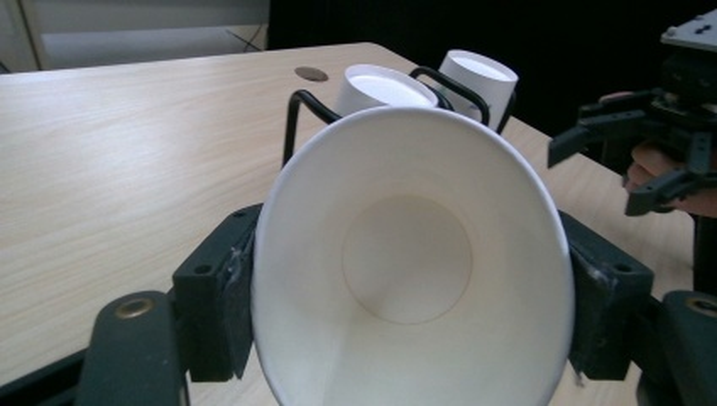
Input: Taking depth into account, what's the distance between the cup at (x=415, y=273) and point (x=207, y=43) (mm)? No need to be exact.
Output: 2321
Input: Point (x=264, y=234) nearer to the lens than the cup at (x=415, y=273)? Reply YES or NO.
Output: YES
Input: How far away from the viewer does point (x=207, y=43) sit (mm)? No need to be exact.
Output: 2049
Input: Between point (x=264, y=234) and point (x=232, y=261), what's the distance (mm)? No need to be exact.
Output: 11
Input: quick q: point (x=339, y=48) under 270 millimeters from the cam? Reply YES or NO.
Output: NO
